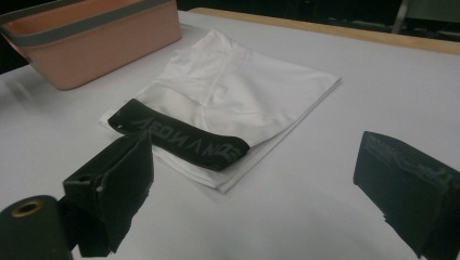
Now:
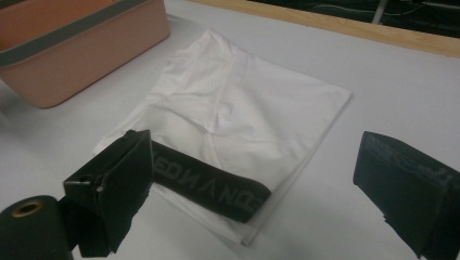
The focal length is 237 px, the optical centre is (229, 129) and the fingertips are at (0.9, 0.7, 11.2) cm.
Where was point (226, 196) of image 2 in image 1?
[209, 150]
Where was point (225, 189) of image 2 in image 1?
[209, 145]
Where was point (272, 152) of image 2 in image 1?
[257, 120]
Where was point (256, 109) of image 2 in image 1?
[248, 90]
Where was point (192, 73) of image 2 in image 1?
[195, 62]
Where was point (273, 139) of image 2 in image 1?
[260, 111]
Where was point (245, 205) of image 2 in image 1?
[223, 152]
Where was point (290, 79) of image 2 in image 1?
[283, 68]
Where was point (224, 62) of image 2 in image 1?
[224, 54]
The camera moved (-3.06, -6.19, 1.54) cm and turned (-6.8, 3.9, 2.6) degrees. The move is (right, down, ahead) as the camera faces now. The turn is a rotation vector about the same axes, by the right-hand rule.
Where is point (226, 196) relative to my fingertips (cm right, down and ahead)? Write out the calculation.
Match in image 1: (209, 150)
Lens distortion: small
With the camera's turn undone = (209, 150) rotated by (6.8, -3.9, -2.6) degrees = (193, 123)
Shift in y = 123 - 196 = -73 px
Pixels from centre = 123 - 129 = -6 px
Depth = (focal length · move down - pixels from centre · move ahead) / shift = (237 · (-6.19) - (-6) · 1.54) / (-73) = (-1467.03 - (-9.24)) / (-73) = -1457.79 / (-73) = 20.0 cm
Right of the camera = (x - centre x) · depth / focal length = (226 - 229) · 20.0 / 237 = -0.3 cm
Down from the camera = (y - centre y) · depth / focal length = (196 - 129) · 20.0 / 237 = 5.7 cm
Offset = (right, down, depth) - fingertips = (-0.3, 5.7, 20.0) - (0.9, 0.7, 11.2) = (-1.2, 5.0, 8.8) cm
Between the fingers? no
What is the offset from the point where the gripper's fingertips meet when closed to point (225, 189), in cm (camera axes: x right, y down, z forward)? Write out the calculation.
Match in image 1: (209, 145)
Lens distortion: small
With the camera's turn undone = (209, 145) rotated by (6.8, -3.9, -2.6) degrees = (193, 118)
Shift in y = 118 - 189 = -71 px
Pixels from centre = 118 - 129 = -11 px
Depth = (focal length · move down - pixels from centre · move ahead) / shift = (237 · (-6.19) - (-11) · 1.54) / (-71) = (-1467.03 - (-16.94)) / (-71) = -1450.09 / (-71) = 20.4 cm
Right of the camera = (x - centre x) · depth / focal length = (225 - 229) · 20.4 / 237 = -0.3 cm
Down from the camera = (y - centre y) · depth / focal length = (189 - 129) · 20.4 / 237 = 5.2 cm
Offset = (right, down, depth) - fingertips = (-0.3, 5.2, 20.4) - (0.9, 0.7, 11.2) = (-1.2, 4.5, 9.2) cm
Between the fingers? no
